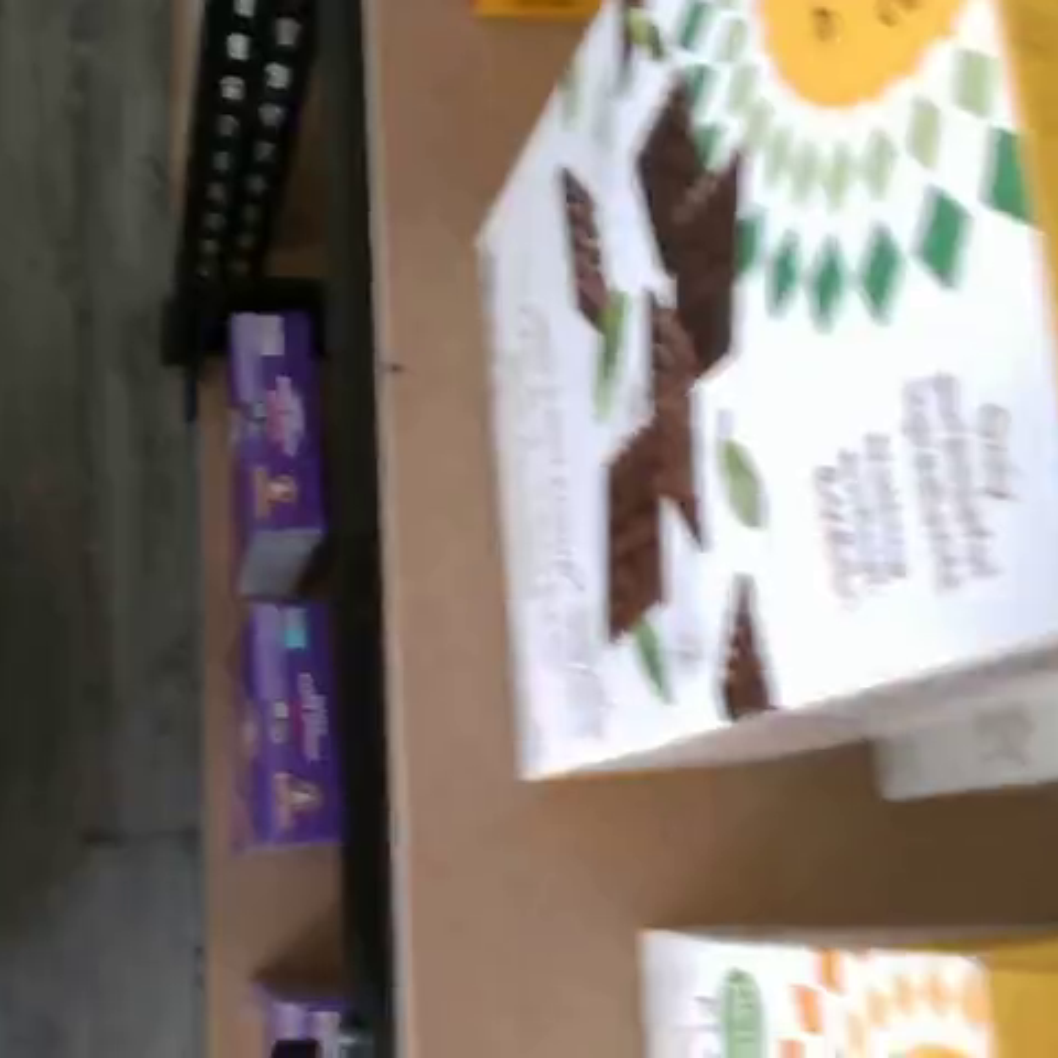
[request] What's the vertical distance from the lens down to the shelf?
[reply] 310 mm.
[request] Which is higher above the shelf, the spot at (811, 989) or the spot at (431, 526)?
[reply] The spot at (811, 989).
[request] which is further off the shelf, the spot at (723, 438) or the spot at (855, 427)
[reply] The spot at (855, 427).
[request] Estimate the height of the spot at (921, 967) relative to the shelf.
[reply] 118 mm.
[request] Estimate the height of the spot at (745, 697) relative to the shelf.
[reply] 122 mm.
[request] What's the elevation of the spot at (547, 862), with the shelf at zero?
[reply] 0 mm.
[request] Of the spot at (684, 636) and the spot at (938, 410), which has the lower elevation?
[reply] The spot at (684, 636).
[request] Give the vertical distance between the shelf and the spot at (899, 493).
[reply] 170 mm.
